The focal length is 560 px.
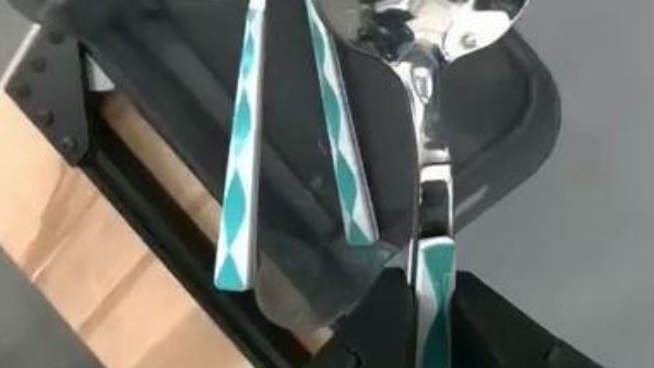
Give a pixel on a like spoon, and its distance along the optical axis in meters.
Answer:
(242, 141), 0.233 meters

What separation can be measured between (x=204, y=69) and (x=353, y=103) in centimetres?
8.2

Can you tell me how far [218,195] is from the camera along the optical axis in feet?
0.952

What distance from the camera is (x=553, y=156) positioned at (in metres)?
0.236

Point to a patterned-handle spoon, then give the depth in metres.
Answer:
(428, 106), 0.093 metres

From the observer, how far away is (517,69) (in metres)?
0.234

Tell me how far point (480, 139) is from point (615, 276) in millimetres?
87

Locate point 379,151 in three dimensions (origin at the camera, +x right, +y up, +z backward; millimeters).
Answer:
(26, 16, -268)

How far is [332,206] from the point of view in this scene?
0.285 m

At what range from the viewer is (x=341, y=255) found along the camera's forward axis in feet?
0.939

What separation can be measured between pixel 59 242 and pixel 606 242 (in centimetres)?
32.4

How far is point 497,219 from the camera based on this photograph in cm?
25.3

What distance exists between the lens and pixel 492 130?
24.4 centimetres

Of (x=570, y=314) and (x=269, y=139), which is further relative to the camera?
(x=269, y=139)

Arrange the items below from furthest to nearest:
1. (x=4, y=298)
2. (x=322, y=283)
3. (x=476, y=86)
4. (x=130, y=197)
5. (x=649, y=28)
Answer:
1. (x=4, y=298)
2. (x=130, y=197)
3. (x=322, y=283)
4. (x=476, y=86)
5. (x=649, y=28)

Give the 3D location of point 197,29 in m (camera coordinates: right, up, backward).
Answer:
(-0.065, 0.078, -0.290)

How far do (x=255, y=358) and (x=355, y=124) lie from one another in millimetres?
139

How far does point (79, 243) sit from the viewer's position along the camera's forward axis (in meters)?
0.362

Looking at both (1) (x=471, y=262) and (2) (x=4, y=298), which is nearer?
(1) (x=471, y=262)
